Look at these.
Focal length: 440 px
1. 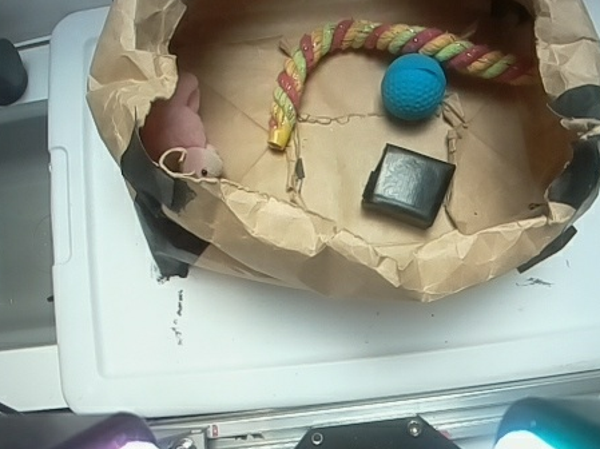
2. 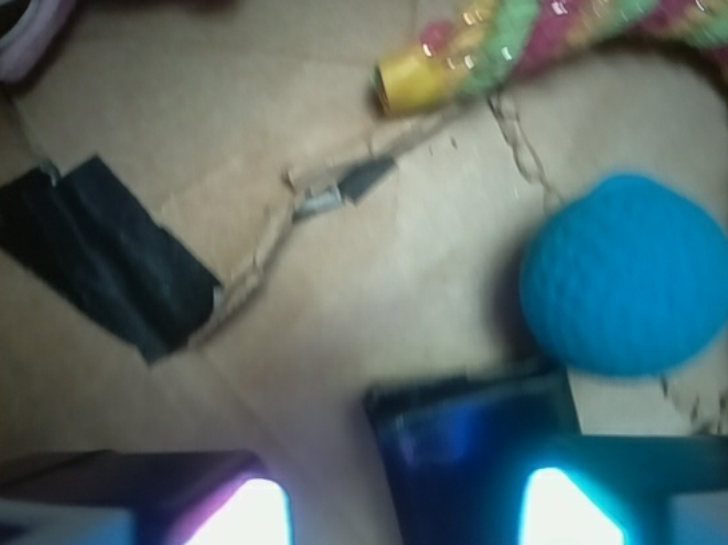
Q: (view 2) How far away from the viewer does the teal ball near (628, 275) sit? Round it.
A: 8 centimeters
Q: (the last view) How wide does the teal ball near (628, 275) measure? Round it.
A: 4 centimeters
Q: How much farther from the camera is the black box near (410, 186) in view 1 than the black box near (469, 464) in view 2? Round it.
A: 19 centimeters
